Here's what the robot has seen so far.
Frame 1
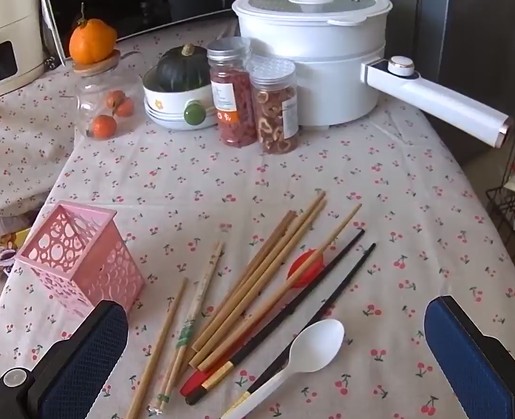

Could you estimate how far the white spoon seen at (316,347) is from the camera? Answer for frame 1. 27.7 cm
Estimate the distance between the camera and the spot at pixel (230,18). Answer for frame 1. 70.7 cm
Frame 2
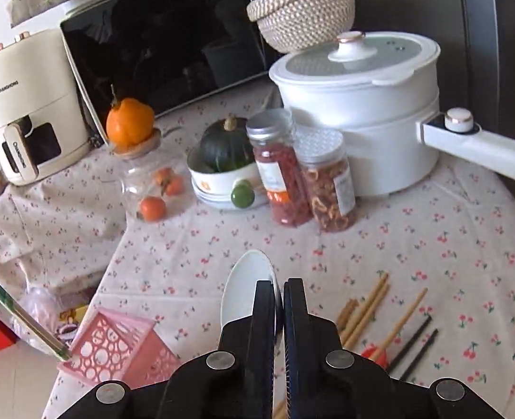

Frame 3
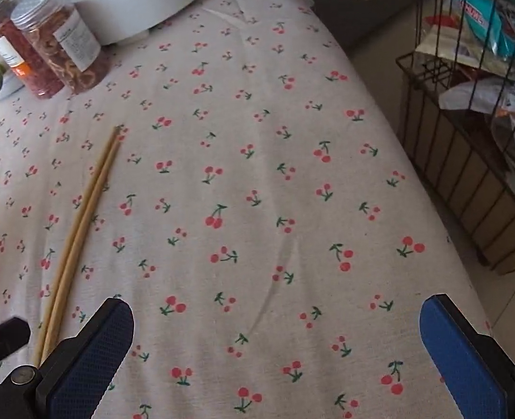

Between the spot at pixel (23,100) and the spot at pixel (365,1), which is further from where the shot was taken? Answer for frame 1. The spot at pixel (23,100)
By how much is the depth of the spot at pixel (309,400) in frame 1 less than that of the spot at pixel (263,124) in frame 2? 15.5 cm
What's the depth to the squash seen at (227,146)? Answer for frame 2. 50.8 cm
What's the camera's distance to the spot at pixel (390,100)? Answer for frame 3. 61.4 cm
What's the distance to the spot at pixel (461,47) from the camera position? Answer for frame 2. 50.8 cm
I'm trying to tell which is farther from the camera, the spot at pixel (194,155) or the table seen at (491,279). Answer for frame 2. The spot at pixel (194,155)
